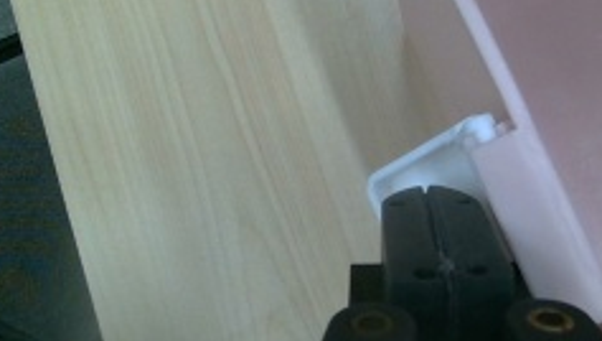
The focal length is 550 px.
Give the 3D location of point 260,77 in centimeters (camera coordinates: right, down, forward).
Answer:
(-1.5, -3.8, 23.3)

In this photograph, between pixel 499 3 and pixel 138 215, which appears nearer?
pixel 499 3

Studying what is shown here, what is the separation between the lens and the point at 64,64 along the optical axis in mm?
257

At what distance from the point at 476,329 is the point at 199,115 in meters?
0.180

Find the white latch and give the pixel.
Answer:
[433, 169]

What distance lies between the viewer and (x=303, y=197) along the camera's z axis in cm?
22.1

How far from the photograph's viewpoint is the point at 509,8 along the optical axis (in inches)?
8.16

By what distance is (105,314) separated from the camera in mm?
236

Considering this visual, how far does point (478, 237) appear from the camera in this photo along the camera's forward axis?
3.37 inches

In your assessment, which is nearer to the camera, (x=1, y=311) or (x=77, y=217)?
(x=77, y=217)

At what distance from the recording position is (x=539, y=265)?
0.080 m

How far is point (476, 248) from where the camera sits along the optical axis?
83 mm

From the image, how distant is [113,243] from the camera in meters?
0.240

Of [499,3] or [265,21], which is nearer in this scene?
[499,3]

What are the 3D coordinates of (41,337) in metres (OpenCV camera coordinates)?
(-0.158, 0.103, 0.359)

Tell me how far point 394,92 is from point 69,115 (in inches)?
5.50

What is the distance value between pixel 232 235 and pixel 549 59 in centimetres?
14.1

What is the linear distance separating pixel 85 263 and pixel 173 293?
4.2 cm
